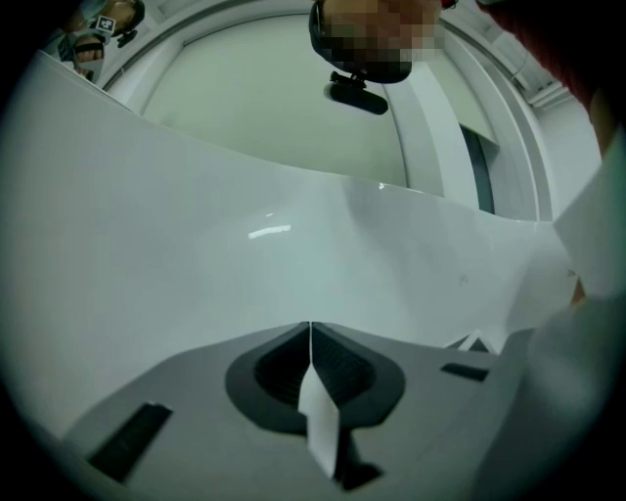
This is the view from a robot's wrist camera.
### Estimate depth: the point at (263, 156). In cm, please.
48.1cm

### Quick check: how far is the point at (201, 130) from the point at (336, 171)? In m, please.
0.623m

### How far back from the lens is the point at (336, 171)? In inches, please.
20.4in

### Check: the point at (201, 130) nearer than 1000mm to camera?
yes

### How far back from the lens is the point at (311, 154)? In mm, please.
495mm

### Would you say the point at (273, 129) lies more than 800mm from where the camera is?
no

